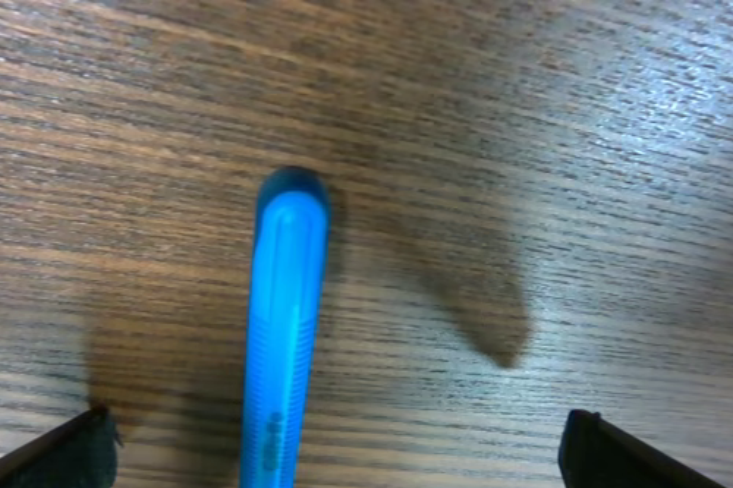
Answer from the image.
Q1. From the wrist cam's point of view, where is the blue toothbrush handle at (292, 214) relative to the gripper's aim, horizontally and vertically, in mm? Just the number. Positive means right and up.
A1. (-5, +51)

